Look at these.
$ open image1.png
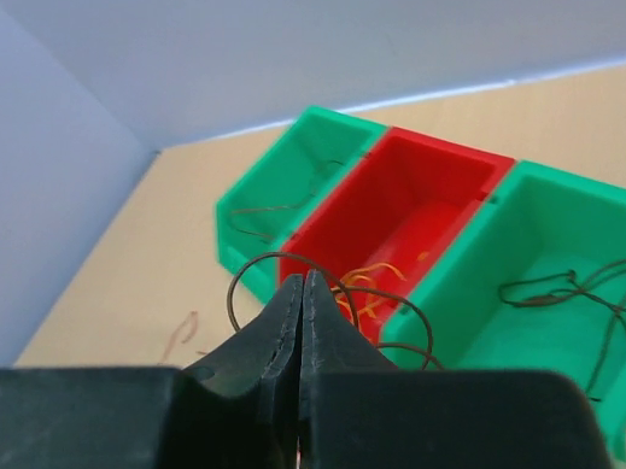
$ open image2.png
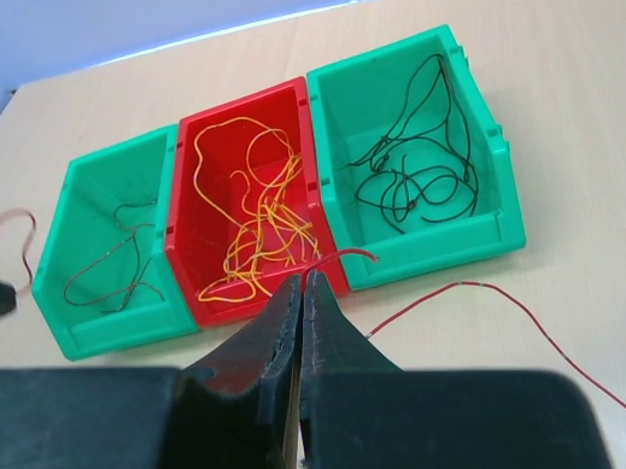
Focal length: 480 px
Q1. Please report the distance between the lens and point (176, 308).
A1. around 355 millimetres

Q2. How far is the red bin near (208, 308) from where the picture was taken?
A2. around 350 millimetres

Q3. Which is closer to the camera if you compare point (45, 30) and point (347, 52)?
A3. point (347, 52)

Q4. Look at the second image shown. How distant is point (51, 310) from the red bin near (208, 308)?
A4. around 130 millimetres

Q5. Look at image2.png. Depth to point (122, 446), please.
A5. around 31 millimetres

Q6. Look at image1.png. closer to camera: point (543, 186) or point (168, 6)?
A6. point (543, 186)

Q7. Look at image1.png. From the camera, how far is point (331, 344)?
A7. around 90 millimetres

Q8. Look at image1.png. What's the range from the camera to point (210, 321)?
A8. around 485 millimetres

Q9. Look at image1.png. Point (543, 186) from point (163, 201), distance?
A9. around 552 millimetres

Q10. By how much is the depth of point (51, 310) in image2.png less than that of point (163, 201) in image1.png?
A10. 329 millimetres

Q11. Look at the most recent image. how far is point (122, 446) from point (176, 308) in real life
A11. around 338 millimetres

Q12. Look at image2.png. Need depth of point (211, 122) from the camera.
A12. around 414 millimetres

